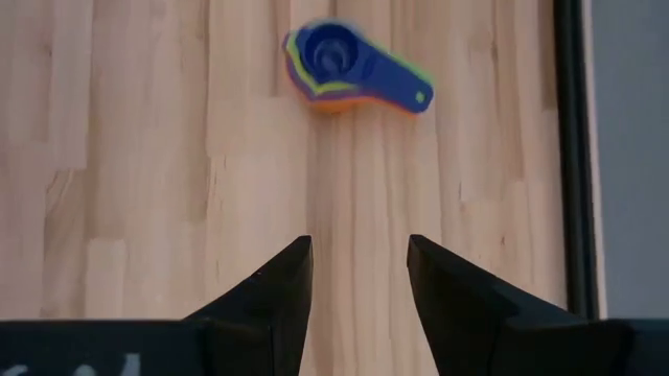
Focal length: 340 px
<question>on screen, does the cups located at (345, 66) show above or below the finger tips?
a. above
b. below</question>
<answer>a</answer>
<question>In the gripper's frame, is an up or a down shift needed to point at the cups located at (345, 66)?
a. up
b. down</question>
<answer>a</answer>
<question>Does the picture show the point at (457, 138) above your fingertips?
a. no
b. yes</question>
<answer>b</answer>
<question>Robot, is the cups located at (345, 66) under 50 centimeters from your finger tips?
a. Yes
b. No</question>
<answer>a</answer>
